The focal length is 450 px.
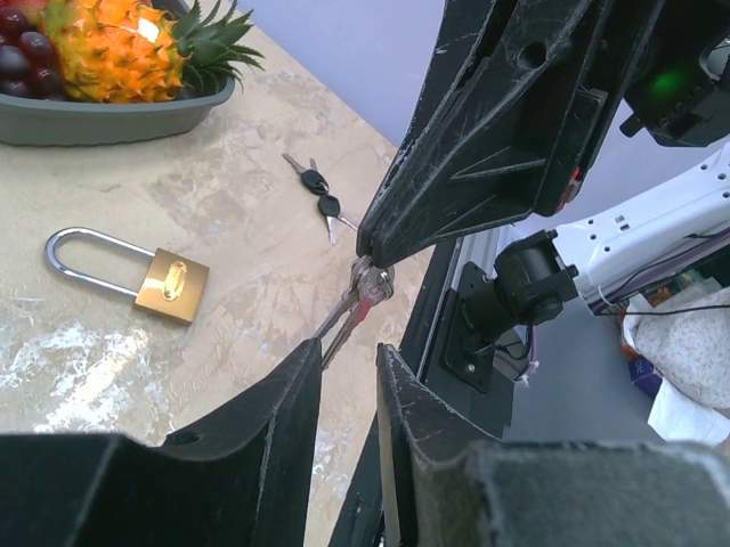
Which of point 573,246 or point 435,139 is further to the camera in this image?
point 573,246

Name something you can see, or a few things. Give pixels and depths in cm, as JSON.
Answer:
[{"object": "key", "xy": [367, 285], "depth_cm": 15.0}, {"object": "brass lock", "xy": [160, 283], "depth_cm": 35.1}, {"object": "tray", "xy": [114, 117], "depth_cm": 36.2}]

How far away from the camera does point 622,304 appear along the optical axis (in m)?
0.804

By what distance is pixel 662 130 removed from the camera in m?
0.247

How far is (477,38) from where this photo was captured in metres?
0.145

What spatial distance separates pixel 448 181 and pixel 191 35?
1.255 ft

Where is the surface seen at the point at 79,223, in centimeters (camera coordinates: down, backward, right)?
(-4.2, -35.1, -23.4)

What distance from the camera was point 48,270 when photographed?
1.051 feet

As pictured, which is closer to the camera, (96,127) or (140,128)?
(96,127)

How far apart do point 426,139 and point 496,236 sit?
2.091 feet

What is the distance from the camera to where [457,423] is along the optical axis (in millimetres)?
82

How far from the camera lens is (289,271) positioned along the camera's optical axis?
17.84 inches

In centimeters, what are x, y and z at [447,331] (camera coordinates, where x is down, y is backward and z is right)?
(6.5, -53.3, 9.0)

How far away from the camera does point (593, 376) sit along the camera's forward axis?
0.686 metres

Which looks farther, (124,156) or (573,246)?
(573,246)

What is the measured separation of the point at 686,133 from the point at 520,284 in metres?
0.248

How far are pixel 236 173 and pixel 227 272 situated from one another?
0.431ft

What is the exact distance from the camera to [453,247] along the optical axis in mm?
665
